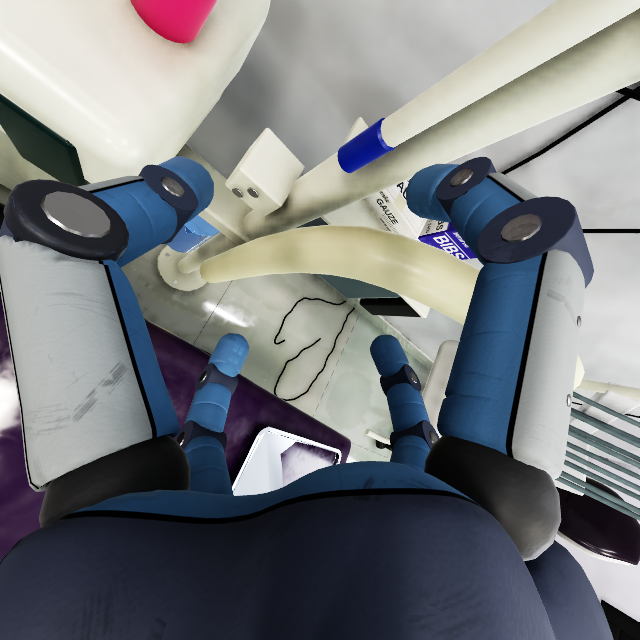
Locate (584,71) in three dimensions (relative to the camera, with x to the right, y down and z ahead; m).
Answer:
(0.114, -0.107, 0.122)

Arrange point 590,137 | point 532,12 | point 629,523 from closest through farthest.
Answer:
point 532,12 → point 590,137 → point 629,523

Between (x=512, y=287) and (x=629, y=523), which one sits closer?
(x=512, y=287)

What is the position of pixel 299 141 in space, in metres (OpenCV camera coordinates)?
(-0.045, -0.390, 0.617)

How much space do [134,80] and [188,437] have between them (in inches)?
9.51

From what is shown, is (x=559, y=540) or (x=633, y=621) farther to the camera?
(x=559, y=540)

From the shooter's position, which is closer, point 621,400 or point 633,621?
point 621,400

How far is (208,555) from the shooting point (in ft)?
0.106

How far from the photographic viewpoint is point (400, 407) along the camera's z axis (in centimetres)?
13.9

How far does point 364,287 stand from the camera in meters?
0.821

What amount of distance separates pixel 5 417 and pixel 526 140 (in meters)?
0.802

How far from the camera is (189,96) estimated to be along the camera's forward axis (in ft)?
0.744

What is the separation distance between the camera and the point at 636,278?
0.553 metres

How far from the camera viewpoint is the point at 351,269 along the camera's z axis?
0.245 metres

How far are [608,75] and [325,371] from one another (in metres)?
1.208

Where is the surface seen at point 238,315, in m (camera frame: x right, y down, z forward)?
(-0.297, -0.016, 1.032)

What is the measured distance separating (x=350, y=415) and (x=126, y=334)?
1419mm

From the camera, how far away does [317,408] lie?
126.0 centimetres

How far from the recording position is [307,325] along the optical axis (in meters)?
1.208

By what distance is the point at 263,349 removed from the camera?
3.594 ft

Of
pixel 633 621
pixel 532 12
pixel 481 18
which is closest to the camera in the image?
pixel 532 12

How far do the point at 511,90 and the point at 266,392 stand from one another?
57.8 centimetres
